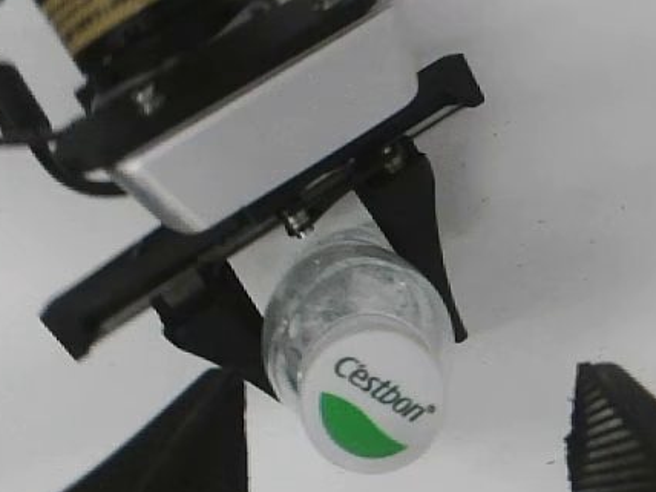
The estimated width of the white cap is 3.0 centimeters.
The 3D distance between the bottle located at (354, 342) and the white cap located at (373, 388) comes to 1.0 centimeters.
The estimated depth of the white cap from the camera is 15.5 centimeters.
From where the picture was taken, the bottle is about 15.4 centimeters away.
